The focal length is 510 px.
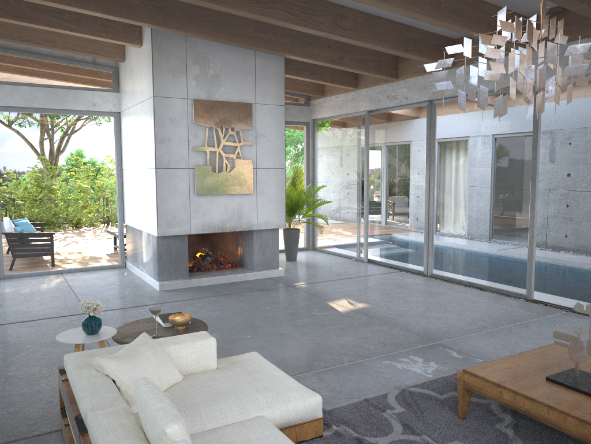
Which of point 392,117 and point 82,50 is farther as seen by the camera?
point 392,117

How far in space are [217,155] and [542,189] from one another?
7.24m

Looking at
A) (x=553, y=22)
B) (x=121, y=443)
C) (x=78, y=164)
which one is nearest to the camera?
(x=121, y=443)

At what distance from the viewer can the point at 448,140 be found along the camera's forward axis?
25.1 ft

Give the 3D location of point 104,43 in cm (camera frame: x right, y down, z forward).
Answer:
(-299, -279, 803)

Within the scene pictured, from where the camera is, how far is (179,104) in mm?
7125

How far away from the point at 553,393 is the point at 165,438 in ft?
7.45

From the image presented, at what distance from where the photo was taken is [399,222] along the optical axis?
8.67 metres

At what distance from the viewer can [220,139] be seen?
293 inches

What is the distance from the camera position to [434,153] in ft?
25.9

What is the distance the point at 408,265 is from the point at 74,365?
635 centimetres

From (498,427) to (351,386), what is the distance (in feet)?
3.60

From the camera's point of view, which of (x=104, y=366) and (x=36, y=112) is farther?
(x=36, y=112)

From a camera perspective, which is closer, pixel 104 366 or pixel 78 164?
pixel 104 366

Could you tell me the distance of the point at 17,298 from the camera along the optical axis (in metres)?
6.79

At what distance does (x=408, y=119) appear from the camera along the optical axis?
8355mm

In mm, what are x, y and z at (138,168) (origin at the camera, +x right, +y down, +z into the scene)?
(-2416, -820, 7862)

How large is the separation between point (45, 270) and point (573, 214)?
32.6ft

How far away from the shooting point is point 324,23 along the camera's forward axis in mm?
6125

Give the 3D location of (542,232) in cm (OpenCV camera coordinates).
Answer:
(527, 22, 1090)

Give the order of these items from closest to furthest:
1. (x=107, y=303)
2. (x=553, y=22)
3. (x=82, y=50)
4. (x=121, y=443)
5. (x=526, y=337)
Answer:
(x=121, y=443)
(x=553, y=22)
(x=526, y=337)
(x=107, y=303)
(x=82, y=50)

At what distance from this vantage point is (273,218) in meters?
8.02

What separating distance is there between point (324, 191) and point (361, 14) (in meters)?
4.53
